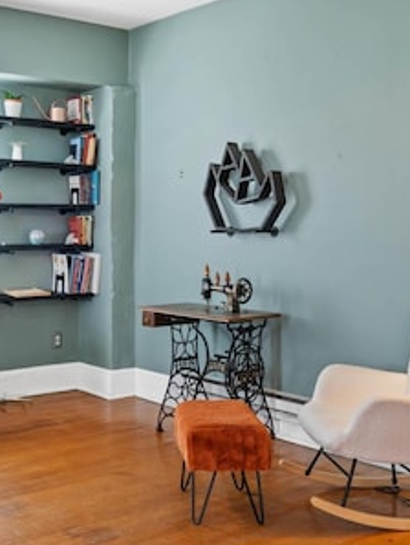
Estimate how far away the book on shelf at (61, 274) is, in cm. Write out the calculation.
Opposite edges: (60, 253), (60, 294)
Physical size ≈ 32.2 cm
Size in pixels = 294 - 253 = 41 px
Focal length ≈ 780 px
Depth = focal length × physical size / size in pixels = 780 × 32.2 / 41 = 612.6 cm
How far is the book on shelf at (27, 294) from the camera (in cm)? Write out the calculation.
Opposite edges: (4, 294), (51, 292)
Physical size ≈ 35.4 cm
Size in pixels = √((51 - 4)² + (294 - 292)²) = 47 px
Depth = focal length × physical size / size in pixels = 780 × 35.4 / 47 = 587.5 cm
